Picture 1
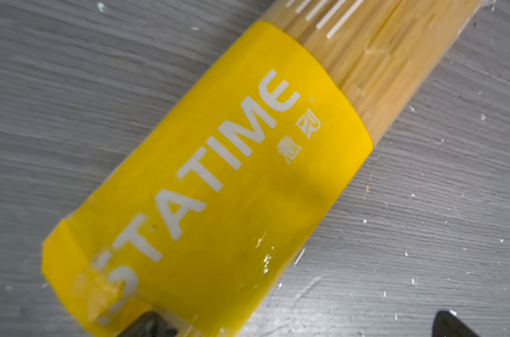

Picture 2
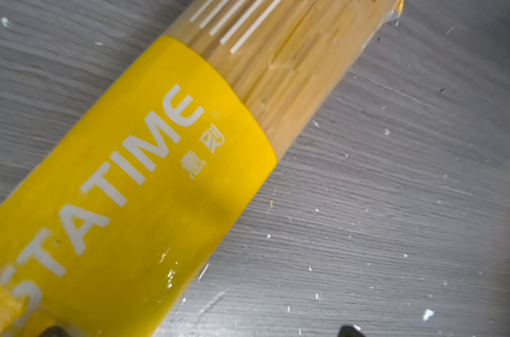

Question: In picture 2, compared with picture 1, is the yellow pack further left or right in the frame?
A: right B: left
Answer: B

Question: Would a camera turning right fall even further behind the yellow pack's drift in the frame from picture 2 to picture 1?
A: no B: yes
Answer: A

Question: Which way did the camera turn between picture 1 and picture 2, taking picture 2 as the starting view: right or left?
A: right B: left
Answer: B

